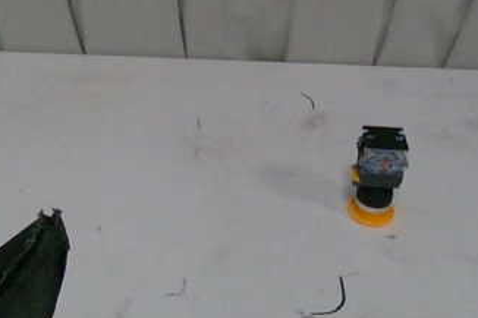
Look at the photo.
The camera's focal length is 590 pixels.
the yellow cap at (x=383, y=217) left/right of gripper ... right
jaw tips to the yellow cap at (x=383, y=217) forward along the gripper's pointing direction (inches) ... 11.0
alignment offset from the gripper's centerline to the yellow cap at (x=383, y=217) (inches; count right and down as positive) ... [4.1, 9.8]
